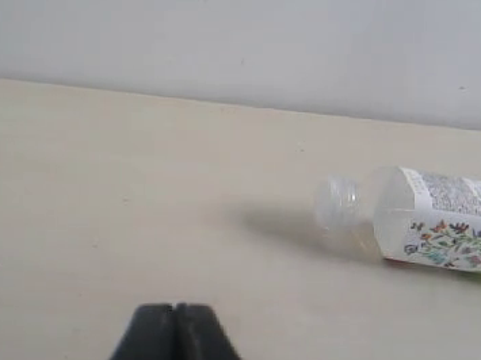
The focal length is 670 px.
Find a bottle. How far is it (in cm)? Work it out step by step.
Pixel: (409, 215)
Opposite edges: (435, 265), (451, 177)
Size in the image = √((451 - 435)² + (265 - 177)²) = 89 px
Physical size ≈ 6.8 cm
Distance from the camera = focal length × physical size / size in the image = 670 × 6.8 / 89 = 51.2 cm
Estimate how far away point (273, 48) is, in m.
0.648
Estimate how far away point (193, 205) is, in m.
0.522
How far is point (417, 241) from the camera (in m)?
0.491
